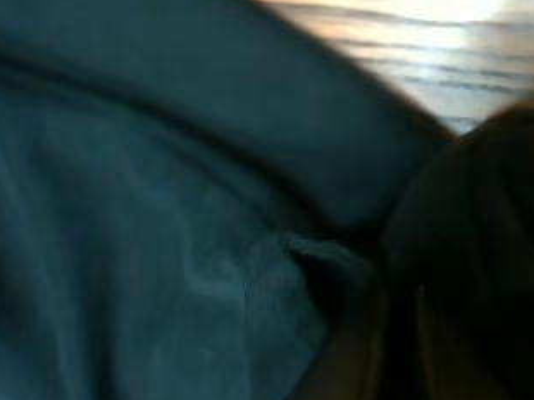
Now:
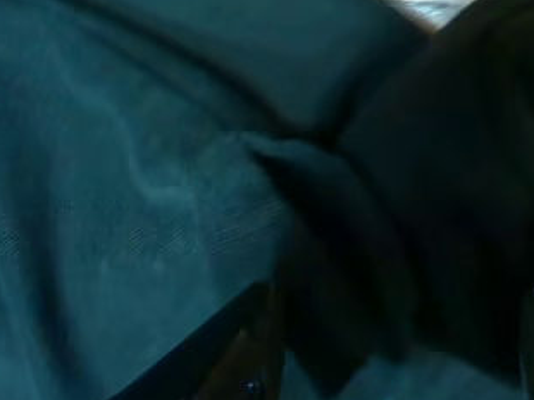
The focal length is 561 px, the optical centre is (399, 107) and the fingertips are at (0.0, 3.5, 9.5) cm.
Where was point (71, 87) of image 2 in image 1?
[135, 186]
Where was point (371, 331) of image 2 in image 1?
out of view
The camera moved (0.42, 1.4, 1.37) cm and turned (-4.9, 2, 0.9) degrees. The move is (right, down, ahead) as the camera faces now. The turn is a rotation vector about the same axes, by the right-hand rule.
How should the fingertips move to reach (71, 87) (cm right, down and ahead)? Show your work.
Match in image 1: (135, 186)
Lens distortion: small
Without the rotation = (135, 186) rotated by (4.9, -2, -0.9) degrees = (114, 143)
Parallax in y = 143 - 87 = 56 px
Pixels from centre = 143 - 107 = 36 px
Depth = (focal length * move down - pixels from centre * move ahead) / parallax = (561 * 1.4 - 36 * 1.37) / 56 = (785.4 - 49.32) / 56 = 736.08 / 56 = 13.1 cm
Right of the camera = (x - centre x) * depth / focal length = (71 - 399) * 13.1 / 561 = -7.7 cm
Down from the camera = (y - centre y) * depth / focal length = (87 - 107) * 13.1 / 561 = -0.5 cm
Offset = (right, down, depth) - fingertips = (-7.7, -0.5, 13.1) - (0.0, 3.5, 9.5) = (-7.7, -4.0, 3.6) cm
Between the fingers? no
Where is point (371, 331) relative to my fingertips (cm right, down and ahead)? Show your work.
Match in image 1: out of view, so can't triangulate
Depth by eye ~ 11.0 cm
Right of the camera = (x - centre x) * depth / focal length = (371 - 399) * 11.0 / 561 = -0.5 cm
Down from the camera = (y - centre y) * depth / focal length = (331 - 107) * 11.0 / 561 = 4.4 cm
Offset = (right, down, depth) - fingertips = (-0.5, 4.4, 11.0) - (0.0, 3.5, 9.5) = (-0.5, 0.9, 1.5) cm
Between the fingers? maybe
